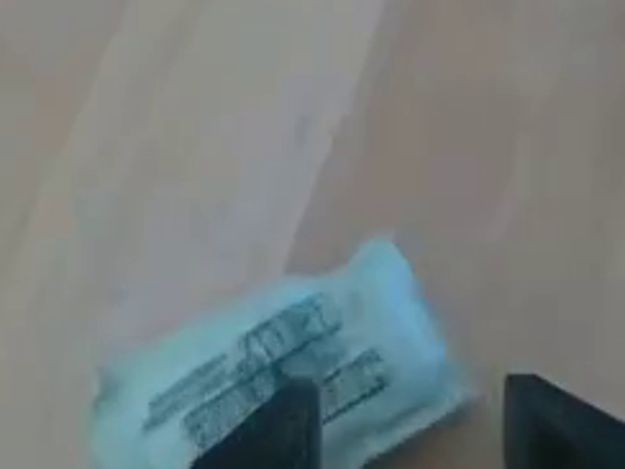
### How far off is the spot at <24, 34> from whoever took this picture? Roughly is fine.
15 cm

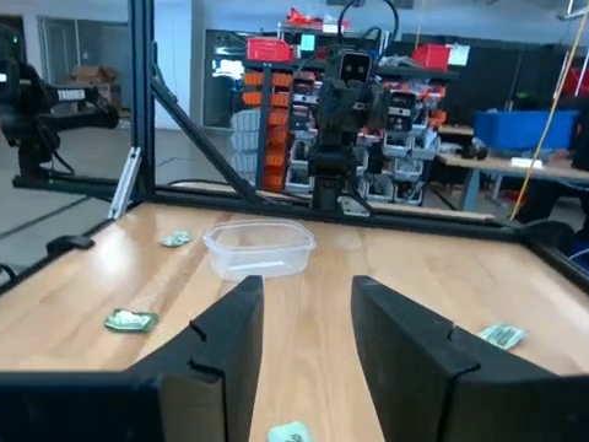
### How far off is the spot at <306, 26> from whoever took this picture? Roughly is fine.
281 cm

